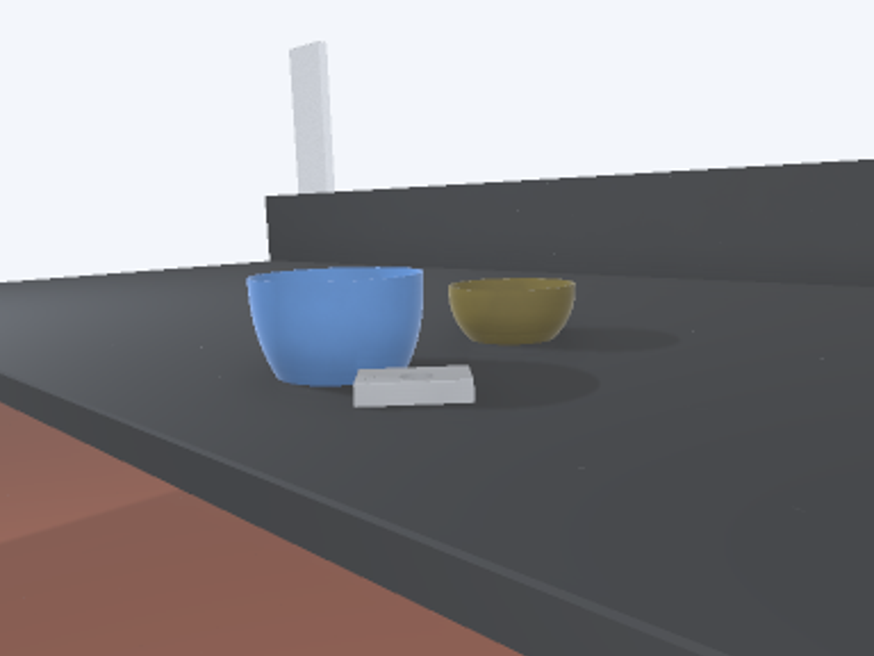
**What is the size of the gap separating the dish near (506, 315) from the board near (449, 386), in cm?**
approximately 15 cm

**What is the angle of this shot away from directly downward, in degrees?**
approximately 81°

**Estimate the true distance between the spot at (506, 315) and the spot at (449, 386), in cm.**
approximately 19 cm

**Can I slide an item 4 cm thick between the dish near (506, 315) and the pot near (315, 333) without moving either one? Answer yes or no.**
yes

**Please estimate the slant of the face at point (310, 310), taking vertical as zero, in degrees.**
approximately 5°

